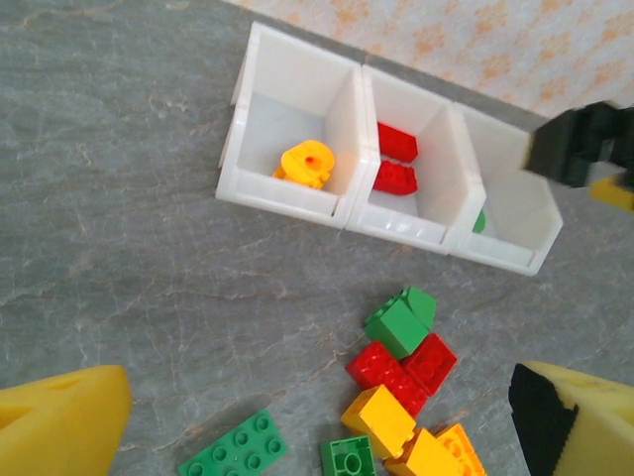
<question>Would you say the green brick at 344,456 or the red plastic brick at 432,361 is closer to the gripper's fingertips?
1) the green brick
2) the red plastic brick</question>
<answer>1</answer>
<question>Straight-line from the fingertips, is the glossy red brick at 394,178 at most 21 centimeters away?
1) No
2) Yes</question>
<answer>1</answer>
